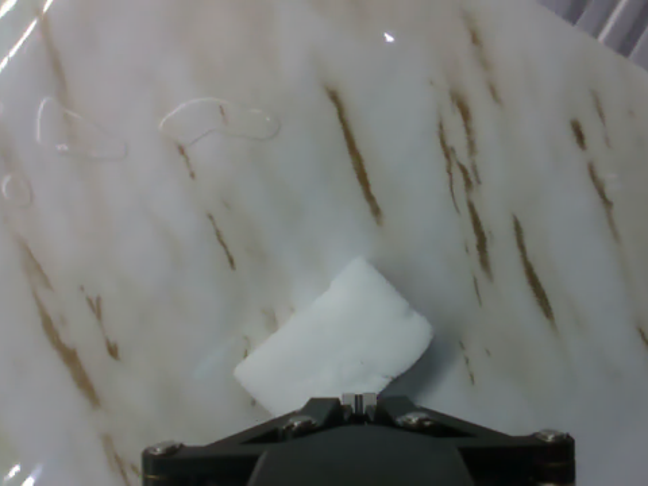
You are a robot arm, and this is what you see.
**Question:** what is distance between the surface at column 313, row 292 and the surface at column 606, row 205
[meters]
**Answer:** roughly 0.192 metres

**Question:** depth from camera for the surface at column 313, row 292
[meters]
**Answer:** roughly 0.371 metres

**Question:** Give me the range from the camera to the surface at column 226, row 104. [meters]
**Answer:** roughly 0.375 metres

**Question:** Checking: how far is the surface at column 185, row 105 from my camera right now? [meters]
**Answer:** roughly 0.374 metres

**Question:** The surface at column 386, row 282 is how far from the camera? [meters]
**Answer:** roughly 0.353 metres

**Question:** What's the camera's distance to the surface at column 299, row 388? [meters]
**Answer:** roughly 0.345 metres

